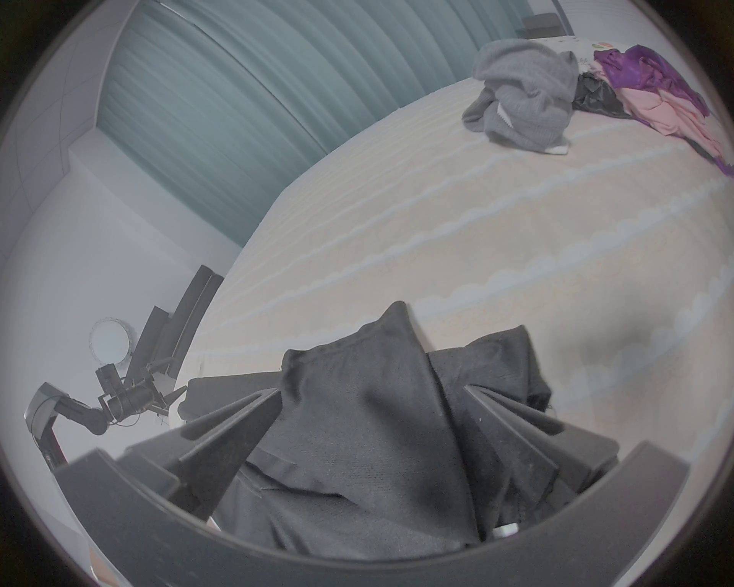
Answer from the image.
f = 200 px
Q1. Estimate depth: the point at [215, 207]. Give it in cm. Reply in plain English.
A1. Close to 176.5 cm.

Q2. How far back from the point at [456, 413] is the point at [529, 173] along the optical axis? Give it in cm. Reply in plain English.
A2. About 5.4 cm.

Q3. What's the length of the vector from the point at [415, 167] to the point at [354, 341]? Give it in cm. Reply in plain English.
A3. Around 27.6 cm.

Q4. How far from the camera would you say the point at [402, 269] is? Give it in cm. Reply in plain English.
A4. 18.0 cm.

